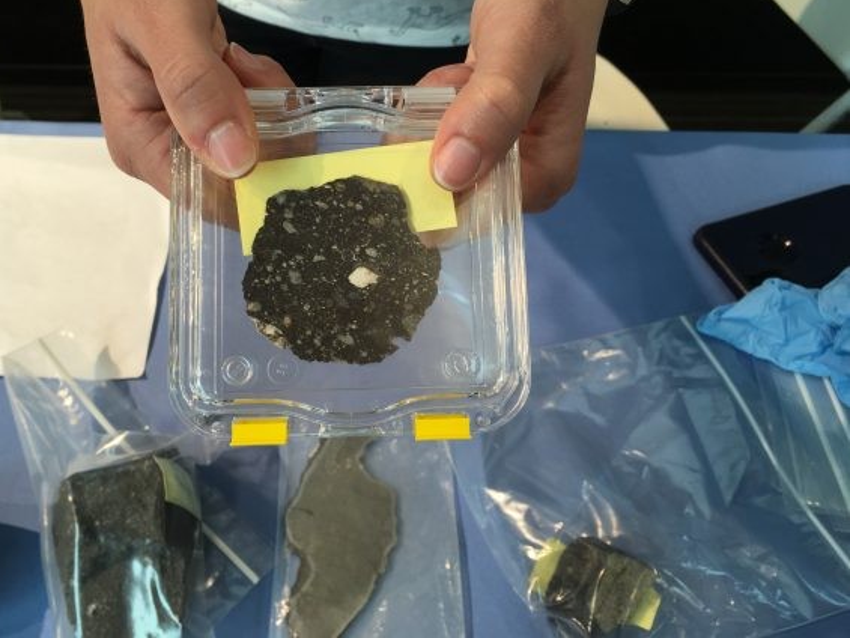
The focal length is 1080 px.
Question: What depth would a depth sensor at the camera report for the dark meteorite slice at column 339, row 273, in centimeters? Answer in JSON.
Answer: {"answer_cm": 30.8}

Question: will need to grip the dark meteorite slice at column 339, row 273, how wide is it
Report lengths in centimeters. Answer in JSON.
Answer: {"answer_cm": 5.7}

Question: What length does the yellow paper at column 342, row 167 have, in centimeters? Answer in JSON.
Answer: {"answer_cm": 6.3}

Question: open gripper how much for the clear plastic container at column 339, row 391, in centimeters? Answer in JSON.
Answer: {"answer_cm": 10.3}

